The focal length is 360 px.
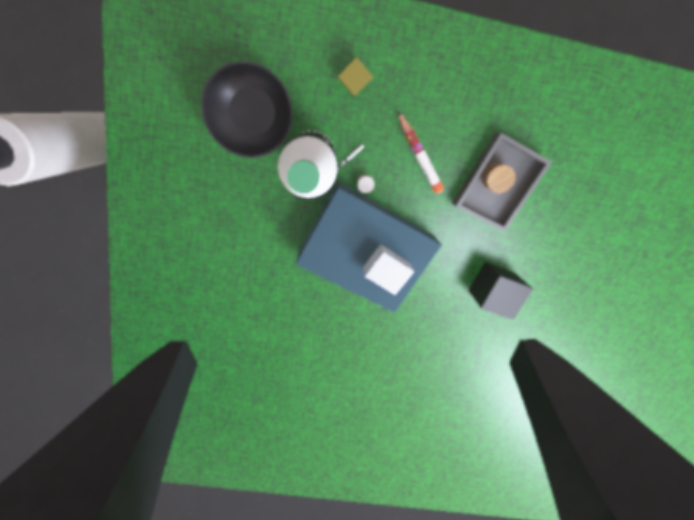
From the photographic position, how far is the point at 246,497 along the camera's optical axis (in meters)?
2.027

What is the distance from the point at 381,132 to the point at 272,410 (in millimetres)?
522

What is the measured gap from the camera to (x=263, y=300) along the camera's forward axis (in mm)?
584

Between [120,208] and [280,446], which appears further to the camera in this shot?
[280,446]

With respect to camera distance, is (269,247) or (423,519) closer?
(269,247)

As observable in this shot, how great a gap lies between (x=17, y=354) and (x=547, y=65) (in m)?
2.173

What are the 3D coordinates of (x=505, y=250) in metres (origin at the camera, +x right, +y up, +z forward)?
(0.249, 0.017, 0.566)

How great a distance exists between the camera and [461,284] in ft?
1.926

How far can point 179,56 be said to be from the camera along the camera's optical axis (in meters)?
0.443

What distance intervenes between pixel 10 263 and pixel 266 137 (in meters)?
1.579

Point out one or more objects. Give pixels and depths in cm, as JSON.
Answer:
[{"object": "marker", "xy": [421, 156], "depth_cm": 48.9}, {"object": "cap", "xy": [365, 183], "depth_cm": 49.8}, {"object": "box", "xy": [359, 239], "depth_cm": 50.0}, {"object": "cylinder", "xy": [497, 177], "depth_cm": 49.3}, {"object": "bowl", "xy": [247, 109], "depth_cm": 46.6}, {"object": "block", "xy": [387, 269], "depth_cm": 48.5}]

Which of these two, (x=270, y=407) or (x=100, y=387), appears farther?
(x=100, y=387)

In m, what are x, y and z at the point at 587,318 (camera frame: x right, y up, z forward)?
(0.412, -0.098, 0.623)

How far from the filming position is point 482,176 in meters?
0.512

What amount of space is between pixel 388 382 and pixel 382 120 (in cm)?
44.8

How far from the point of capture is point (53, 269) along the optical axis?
4.773 feet

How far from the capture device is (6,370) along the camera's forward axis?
1637mm

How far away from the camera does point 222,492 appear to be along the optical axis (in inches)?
78.96
